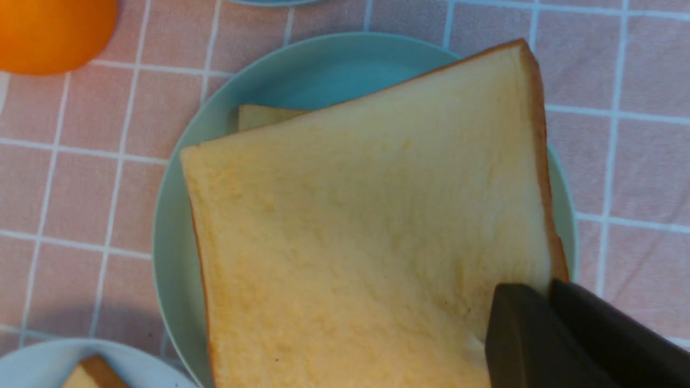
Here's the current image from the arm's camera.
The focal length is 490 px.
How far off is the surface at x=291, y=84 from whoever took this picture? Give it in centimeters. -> Somewhere near 26.0 cm.
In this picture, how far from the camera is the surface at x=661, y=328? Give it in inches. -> It's about 8.8 in away.
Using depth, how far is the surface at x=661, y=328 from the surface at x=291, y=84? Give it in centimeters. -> Roughly 21.4 cm.
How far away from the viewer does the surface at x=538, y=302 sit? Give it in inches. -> Depth: 4.1 in.
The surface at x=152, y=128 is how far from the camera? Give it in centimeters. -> About 28.2 cm from the camera.
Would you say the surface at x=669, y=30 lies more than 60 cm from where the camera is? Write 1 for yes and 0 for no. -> 0
